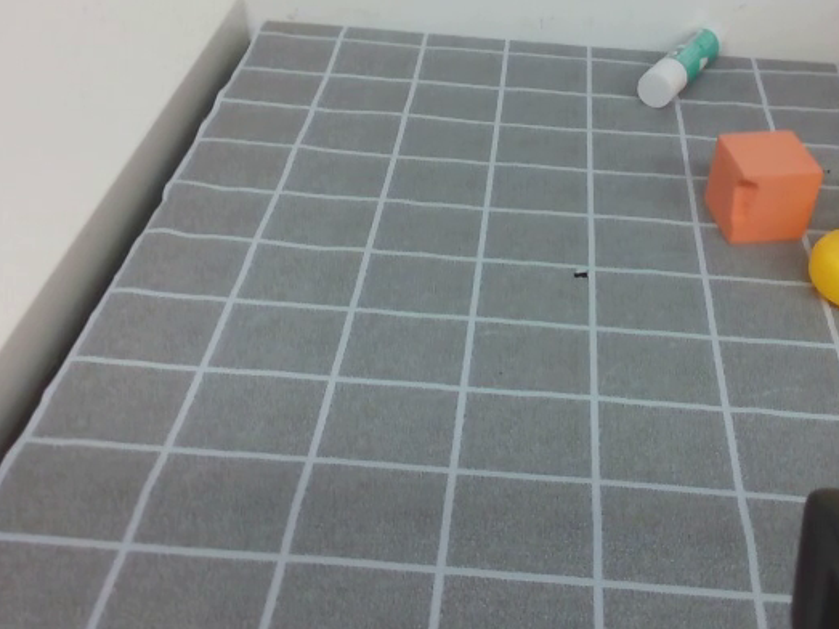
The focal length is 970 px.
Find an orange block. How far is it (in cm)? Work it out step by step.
Pixel: (766, 177)
Edge pixels: (705, 190), (821, 183)
Size in pixels = √((821 - 705)² + (190 - 183)²) = 116 px
Physical size ≈ 5.4 cm
Depth = focal length × physical size / size in pixels = 970 × 5.4 / 116 = 45.2 cm
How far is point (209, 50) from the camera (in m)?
0.558
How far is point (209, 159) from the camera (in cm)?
48.5
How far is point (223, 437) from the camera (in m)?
0.347
